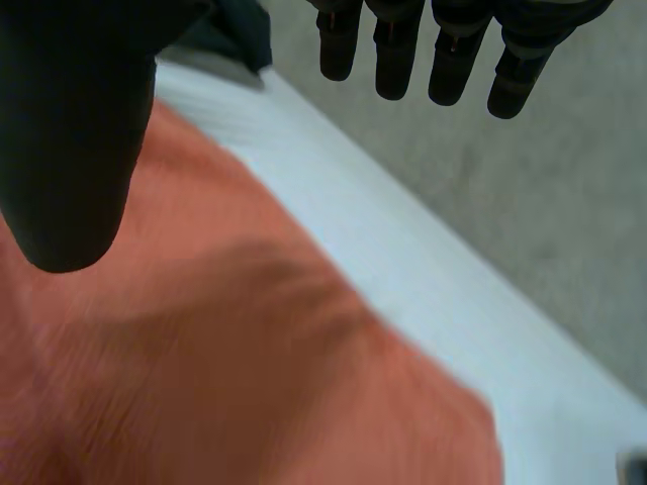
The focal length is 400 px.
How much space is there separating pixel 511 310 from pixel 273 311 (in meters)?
0.394

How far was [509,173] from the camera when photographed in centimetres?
61.3

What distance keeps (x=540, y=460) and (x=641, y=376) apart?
0.374 metres

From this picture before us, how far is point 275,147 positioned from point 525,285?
432 millimetres

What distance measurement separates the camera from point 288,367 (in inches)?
8.67

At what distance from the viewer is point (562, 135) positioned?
0.569m

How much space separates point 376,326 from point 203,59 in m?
0.432

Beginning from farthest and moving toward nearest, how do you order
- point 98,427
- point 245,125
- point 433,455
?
1. point 245,125
2. point 433,455
3. point 98,427

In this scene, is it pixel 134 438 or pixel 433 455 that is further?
pixel 433 455

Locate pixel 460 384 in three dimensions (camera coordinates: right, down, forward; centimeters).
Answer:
(10.8, 11.2, 30.6)

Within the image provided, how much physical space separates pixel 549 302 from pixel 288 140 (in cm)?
45.3

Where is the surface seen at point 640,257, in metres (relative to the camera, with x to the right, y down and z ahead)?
(0.430, 0.024, 0.529)

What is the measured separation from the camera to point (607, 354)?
1.835 feet

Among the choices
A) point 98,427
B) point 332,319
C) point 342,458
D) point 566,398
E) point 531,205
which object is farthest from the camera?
point 531,205

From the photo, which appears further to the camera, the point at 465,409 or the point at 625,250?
the point at 625,250

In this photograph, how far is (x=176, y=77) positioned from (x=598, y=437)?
0.591m

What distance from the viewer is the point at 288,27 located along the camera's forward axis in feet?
2.712

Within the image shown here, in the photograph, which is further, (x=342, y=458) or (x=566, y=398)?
(x=566, y=398)

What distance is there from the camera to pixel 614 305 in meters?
0.550

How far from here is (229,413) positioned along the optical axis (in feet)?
0.589

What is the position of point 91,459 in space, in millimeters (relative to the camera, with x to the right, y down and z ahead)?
(-80, 78, 139)

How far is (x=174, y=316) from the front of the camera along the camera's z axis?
0.201 metres

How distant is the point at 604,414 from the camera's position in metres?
0.430
